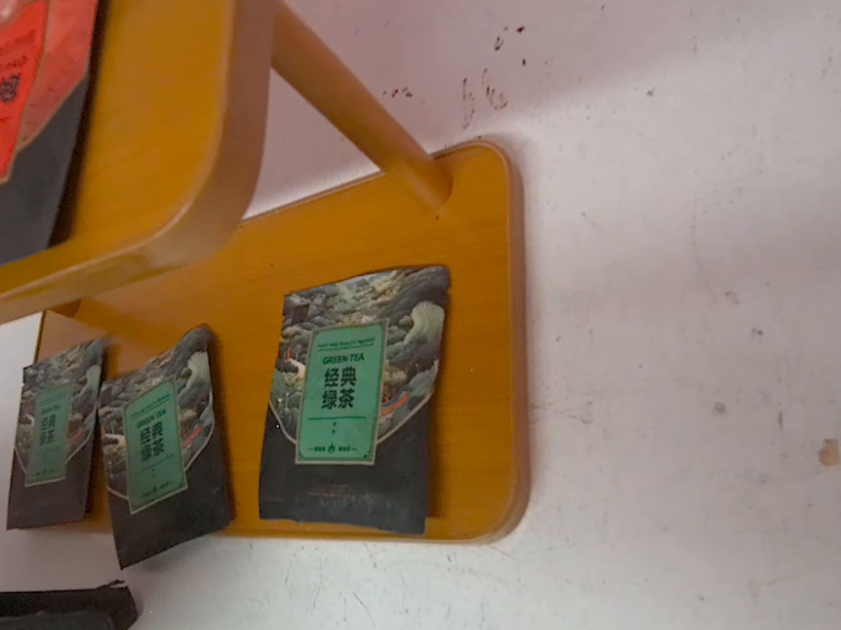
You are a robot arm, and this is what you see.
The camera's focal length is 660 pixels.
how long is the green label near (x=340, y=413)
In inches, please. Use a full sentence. The estimate for the length of the green label near (x=340, y=413) is 1.9 in.
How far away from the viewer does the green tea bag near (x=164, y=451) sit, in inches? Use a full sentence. The range from the camera to the green tea bag near (x=164, y=451) is 11.5 in.
